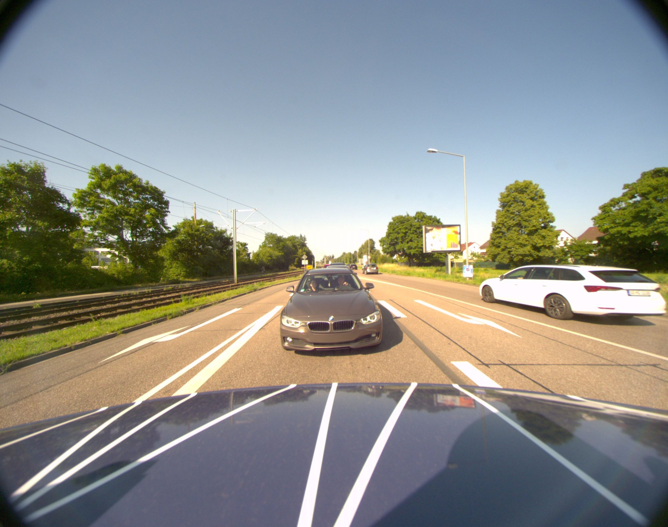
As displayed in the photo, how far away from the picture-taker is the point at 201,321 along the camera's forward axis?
777cm

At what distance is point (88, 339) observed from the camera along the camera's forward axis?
5.70 m

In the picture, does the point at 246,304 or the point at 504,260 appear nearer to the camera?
the point at 246,304

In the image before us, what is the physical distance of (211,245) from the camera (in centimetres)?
3494

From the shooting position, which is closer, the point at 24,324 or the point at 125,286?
the point at 24,324

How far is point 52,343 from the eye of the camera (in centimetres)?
552

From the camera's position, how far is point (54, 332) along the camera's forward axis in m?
6.97

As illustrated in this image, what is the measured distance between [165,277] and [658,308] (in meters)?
34.1

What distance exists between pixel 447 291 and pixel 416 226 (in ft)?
154

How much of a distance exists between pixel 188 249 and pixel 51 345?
29.3 metres

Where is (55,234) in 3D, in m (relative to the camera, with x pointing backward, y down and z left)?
(-17.25, -2.31, 20.57)

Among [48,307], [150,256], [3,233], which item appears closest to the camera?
[48,307]

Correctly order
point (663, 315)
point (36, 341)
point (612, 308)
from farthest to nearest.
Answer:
point (36, 341) → point (612, 308) → point (663, 315)

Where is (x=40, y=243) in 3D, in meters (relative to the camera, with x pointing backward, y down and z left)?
(-16.20, -1.58, 20.33)

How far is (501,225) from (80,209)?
52777 millimetres

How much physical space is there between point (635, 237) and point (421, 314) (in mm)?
32786

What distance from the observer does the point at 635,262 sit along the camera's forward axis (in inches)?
1215

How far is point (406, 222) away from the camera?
59193 millimetres

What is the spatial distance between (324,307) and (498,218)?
4738cm

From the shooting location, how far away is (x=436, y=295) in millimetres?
12095

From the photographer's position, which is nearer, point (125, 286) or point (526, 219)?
point (125, 286)

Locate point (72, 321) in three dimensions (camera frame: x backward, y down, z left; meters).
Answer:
(-8.61, 2.05, 9.66)

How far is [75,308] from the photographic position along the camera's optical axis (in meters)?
11.7
